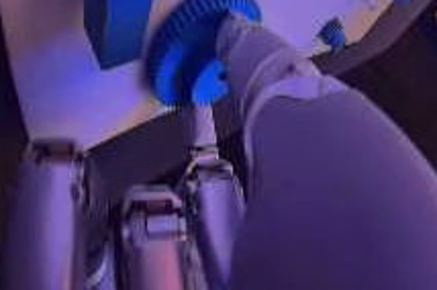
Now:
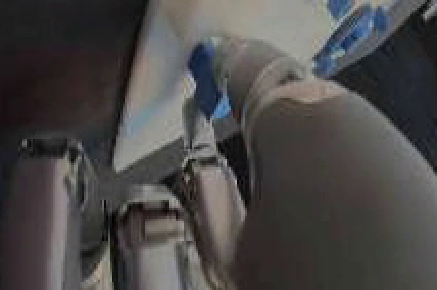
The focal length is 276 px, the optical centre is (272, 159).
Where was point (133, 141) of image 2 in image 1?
[56, 126]
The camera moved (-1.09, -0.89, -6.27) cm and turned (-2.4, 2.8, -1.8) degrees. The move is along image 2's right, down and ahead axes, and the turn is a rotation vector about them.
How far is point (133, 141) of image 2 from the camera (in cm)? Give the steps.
In image 1: (56, 126)
Lens distortion: too large to triangulate
Depth by eye ≈ 14.9 cm
